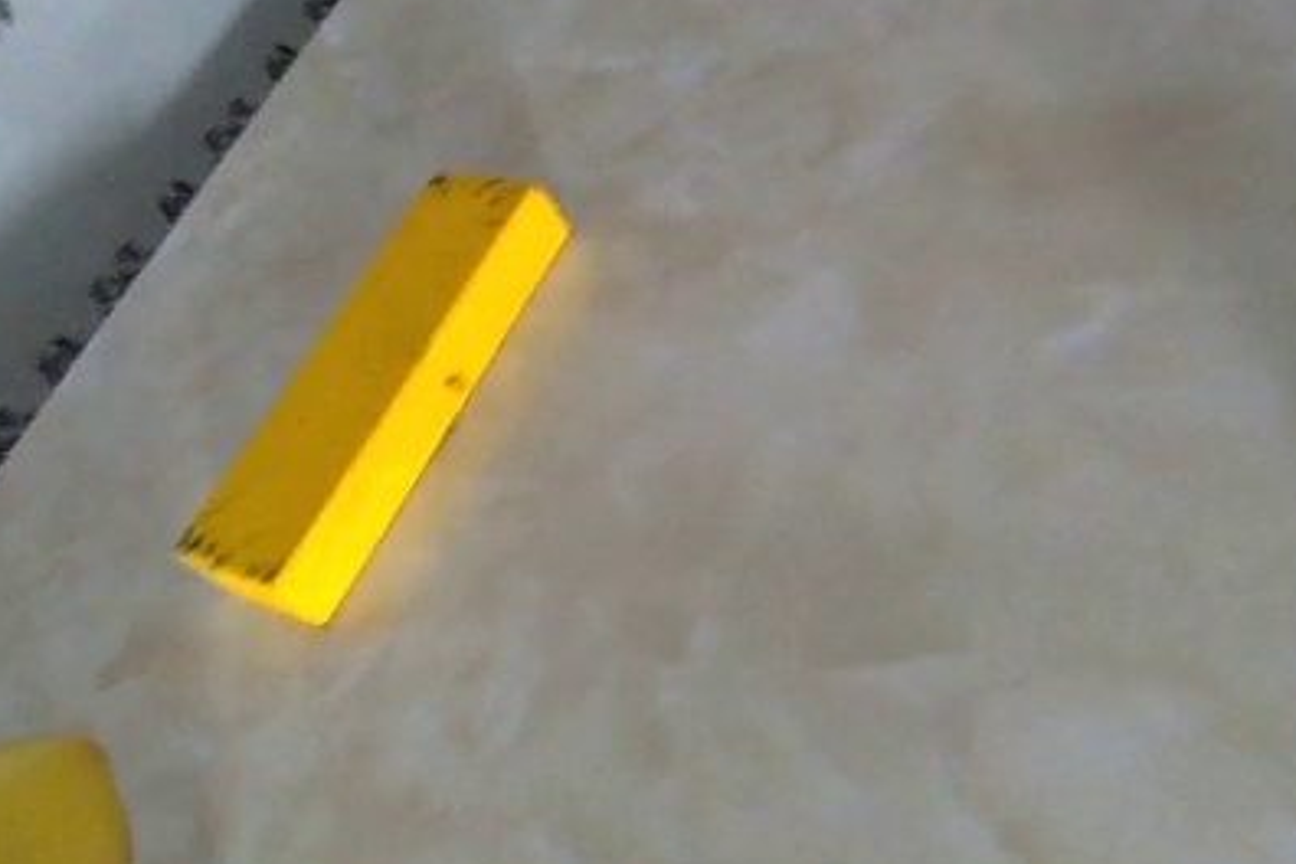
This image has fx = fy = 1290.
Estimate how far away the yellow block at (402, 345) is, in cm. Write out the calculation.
Physical size: about 9.1 cm
Opposite edges: (249, 593), (504, 181)
Size in the image = sqrt((504 - 249)^2 + (593 - 181)^2) = 485 px
Depth = focal length * physical size / size in the image = 1290 * 9.1 / 485 = 24.2 cm
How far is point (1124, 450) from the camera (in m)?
0.190
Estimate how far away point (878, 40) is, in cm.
26.3
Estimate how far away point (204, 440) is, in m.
0.266
